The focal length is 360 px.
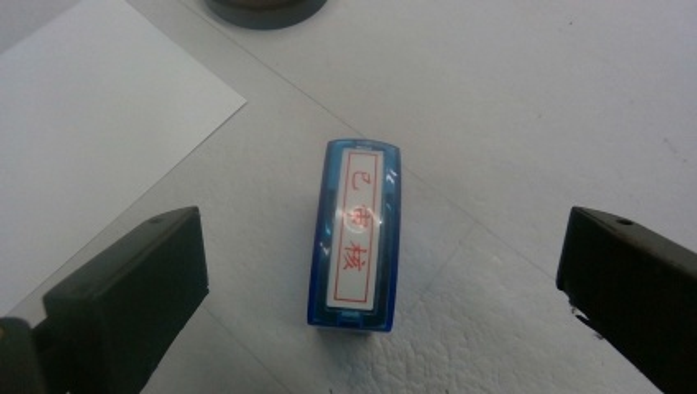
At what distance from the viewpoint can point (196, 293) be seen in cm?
8.5

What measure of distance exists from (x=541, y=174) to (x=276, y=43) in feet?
0.438

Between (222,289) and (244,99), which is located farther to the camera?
(244,99)

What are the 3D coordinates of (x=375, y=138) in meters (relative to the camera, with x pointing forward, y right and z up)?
(0.154, 0.012, 0.025)

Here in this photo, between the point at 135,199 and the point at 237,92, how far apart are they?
62mm

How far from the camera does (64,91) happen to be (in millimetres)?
160

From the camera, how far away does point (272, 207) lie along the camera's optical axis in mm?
142

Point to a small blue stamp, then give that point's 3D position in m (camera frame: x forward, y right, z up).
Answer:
(354,235), at (0.079, 0.001, -0.009)

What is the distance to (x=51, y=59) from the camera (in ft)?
0.542

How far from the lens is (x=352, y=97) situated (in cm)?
16.1

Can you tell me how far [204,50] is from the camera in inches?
6.63

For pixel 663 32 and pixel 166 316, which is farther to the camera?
pixel 663 32

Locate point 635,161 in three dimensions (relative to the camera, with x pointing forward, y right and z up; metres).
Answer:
(0.152, 0.123, 0.015)

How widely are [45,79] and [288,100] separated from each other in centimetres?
11.2

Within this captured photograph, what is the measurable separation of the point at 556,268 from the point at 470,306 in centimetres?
3.7

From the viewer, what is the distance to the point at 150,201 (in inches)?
5.63

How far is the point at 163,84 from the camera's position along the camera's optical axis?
6.36 inches

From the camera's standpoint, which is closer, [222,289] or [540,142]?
[222,289]
